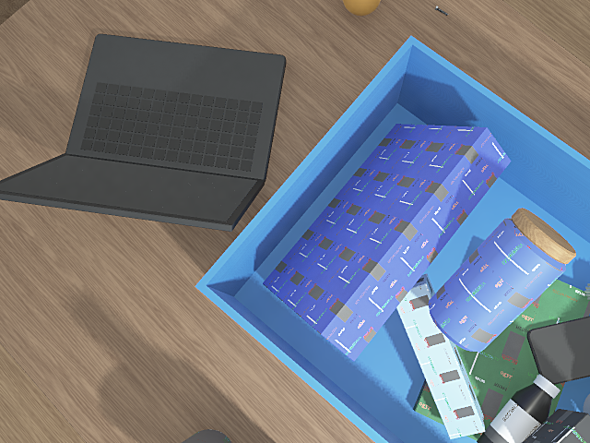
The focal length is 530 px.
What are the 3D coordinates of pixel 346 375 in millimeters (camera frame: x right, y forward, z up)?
(71, 733, -212)

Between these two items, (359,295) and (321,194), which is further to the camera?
(321,194)

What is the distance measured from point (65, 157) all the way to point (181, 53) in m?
0.237

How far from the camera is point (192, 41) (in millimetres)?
865

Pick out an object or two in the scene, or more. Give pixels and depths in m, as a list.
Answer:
- laptop (162, 135): 0.820 m
- bottle (522, 413): 0.639 m
- box (441, 364): 0.637 m

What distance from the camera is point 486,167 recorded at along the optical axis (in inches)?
24.07

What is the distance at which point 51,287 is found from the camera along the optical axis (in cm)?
79.5

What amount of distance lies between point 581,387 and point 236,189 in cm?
54.1

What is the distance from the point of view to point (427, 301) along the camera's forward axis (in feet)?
2.046

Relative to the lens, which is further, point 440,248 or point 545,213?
point 545,213

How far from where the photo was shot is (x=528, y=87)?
806 mm

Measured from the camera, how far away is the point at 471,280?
0.553m

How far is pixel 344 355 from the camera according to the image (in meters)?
0.738

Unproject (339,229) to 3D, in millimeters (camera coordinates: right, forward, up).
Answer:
(58, 684, -10)

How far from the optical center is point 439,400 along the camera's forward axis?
2.125ft

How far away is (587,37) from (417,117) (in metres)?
1.014

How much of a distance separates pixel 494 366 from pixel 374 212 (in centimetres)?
27.1
